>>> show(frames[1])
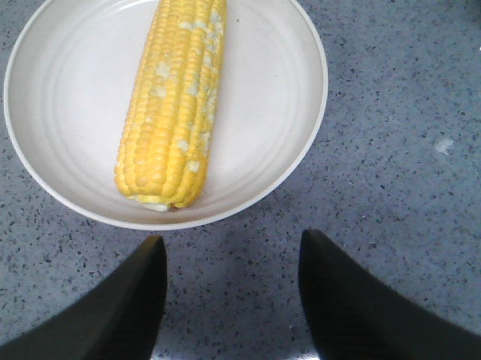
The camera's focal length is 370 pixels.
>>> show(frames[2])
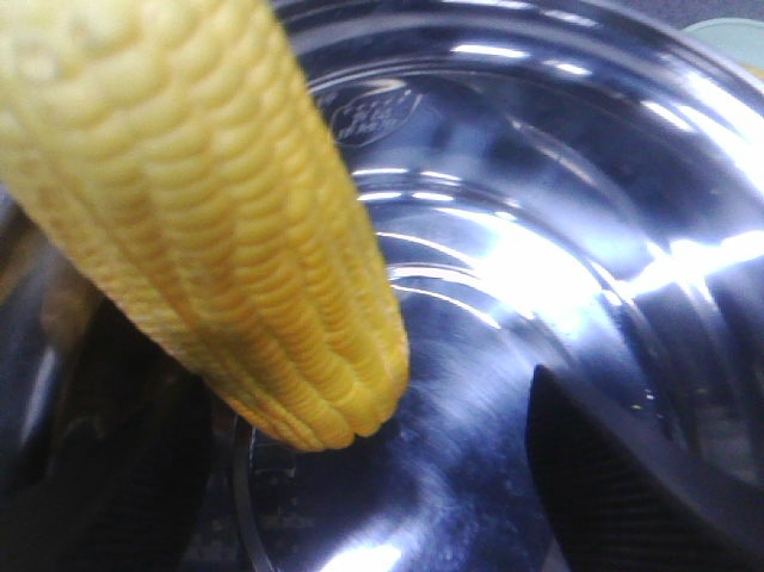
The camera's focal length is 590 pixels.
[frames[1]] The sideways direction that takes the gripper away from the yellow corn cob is right.
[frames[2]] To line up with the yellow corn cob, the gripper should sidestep left.
